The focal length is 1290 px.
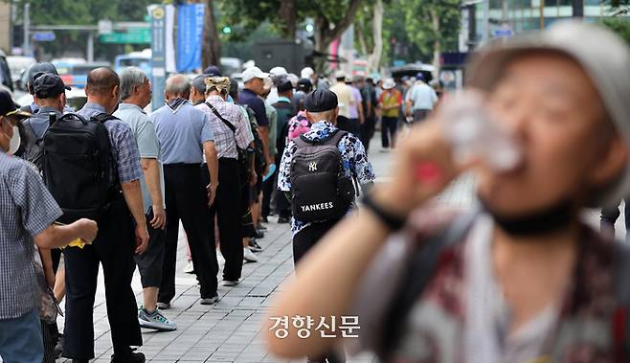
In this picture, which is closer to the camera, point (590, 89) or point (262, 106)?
point (590, 89)

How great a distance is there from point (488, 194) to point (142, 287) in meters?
8.03

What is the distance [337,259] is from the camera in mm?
2123

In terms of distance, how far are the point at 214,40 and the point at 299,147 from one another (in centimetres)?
1822

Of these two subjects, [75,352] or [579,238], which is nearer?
[579,238]

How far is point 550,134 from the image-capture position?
76.9 inches

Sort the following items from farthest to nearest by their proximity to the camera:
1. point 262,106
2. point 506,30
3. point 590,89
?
point 506,30 → point 262,106 → point 590,89

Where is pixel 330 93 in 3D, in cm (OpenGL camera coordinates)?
(10, 54, -794)

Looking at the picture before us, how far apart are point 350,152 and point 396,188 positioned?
18.0 feet

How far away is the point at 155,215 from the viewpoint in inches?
339

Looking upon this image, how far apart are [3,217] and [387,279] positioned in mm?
3487

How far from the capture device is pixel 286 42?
92.6ft

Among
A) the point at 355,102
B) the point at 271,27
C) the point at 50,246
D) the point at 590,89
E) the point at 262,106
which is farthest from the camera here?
the point at 271,27

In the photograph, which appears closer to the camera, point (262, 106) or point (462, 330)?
point (462, 330)

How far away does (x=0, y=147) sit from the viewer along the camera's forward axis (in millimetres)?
5461

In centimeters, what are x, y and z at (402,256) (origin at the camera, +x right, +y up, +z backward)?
(15, -12, -215)

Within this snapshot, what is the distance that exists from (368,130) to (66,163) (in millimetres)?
22499

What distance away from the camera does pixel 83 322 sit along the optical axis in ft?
24.4

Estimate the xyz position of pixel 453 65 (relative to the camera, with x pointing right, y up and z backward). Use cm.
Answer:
(594, 497, -5544)

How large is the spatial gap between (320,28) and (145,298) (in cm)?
3099

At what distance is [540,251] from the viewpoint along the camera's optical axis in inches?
80.6

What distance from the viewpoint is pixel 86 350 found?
746 cm

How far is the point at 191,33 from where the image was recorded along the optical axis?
23.6 metres
